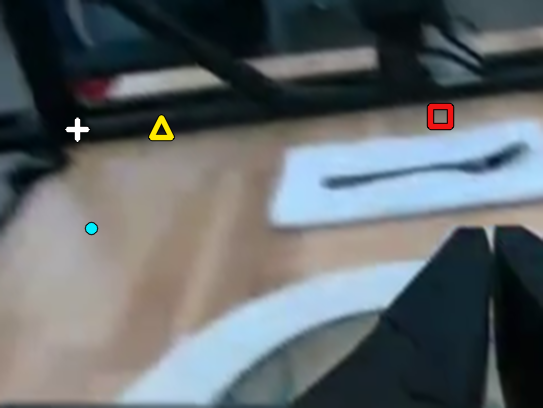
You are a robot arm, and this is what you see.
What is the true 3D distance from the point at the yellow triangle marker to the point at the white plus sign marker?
8.7 centimetres
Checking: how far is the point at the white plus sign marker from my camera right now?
80.9 centimetres
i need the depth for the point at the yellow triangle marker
79.4 centimetres
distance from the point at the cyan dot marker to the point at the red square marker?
33.7 centimetres
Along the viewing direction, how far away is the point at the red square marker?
71.0 centimetres
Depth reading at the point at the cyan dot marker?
66.5 centimetres
